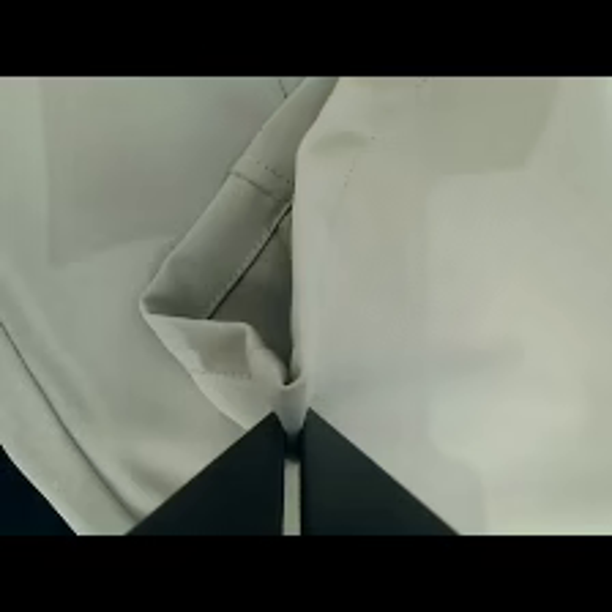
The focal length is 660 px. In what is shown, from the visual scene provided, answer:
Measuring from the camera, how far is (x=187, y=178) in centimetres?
18.4

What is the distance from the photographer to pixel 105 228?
18.5cm

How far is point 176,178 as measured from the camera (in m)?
0.184
